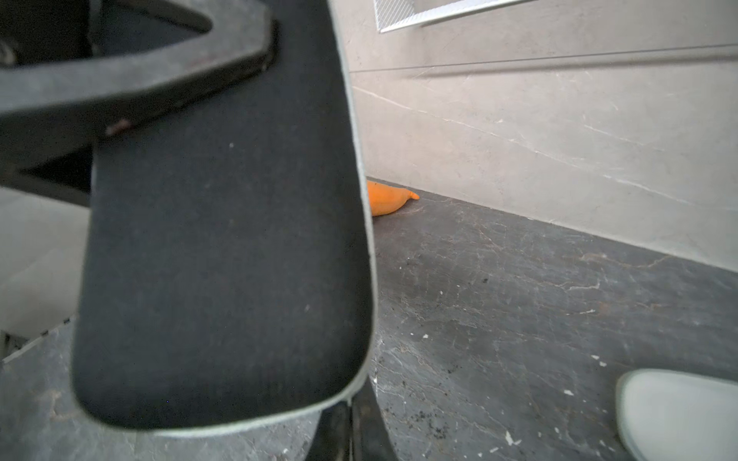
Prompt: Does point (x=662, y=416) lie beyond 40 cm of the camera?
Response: nope

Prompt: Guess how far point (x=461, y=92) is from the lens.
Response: 44.4 cm

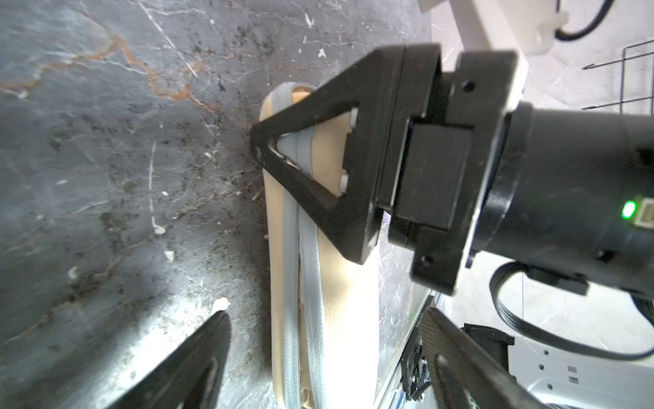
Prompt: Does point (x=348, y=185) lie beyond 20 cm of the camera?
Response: nope

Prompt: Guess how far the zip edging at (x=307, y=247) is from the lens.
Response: 11.5 cm

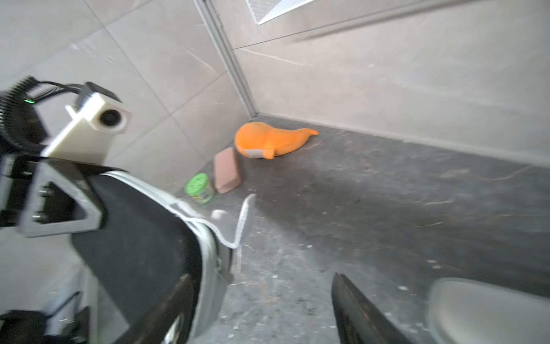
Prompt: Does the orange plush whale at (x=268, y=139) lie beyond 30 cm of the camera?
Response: yep

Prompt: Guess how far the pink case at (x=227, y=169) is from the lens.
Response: 54.5 cm

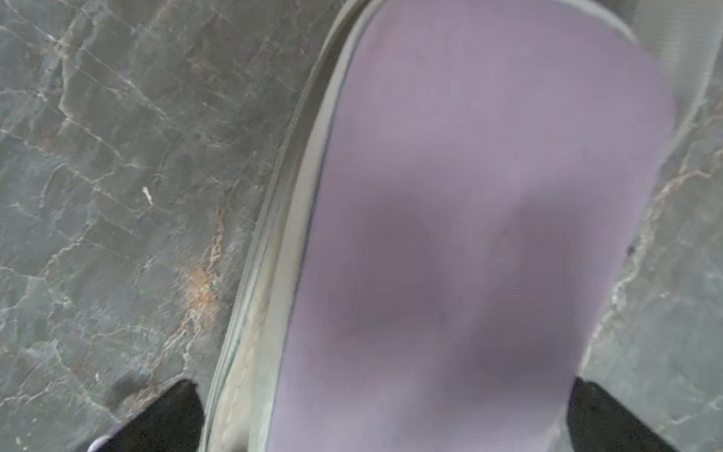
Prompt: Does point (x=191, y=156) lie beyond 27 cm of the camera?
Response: nope

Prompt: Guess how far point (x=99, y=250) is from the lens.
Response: 14.8 cm

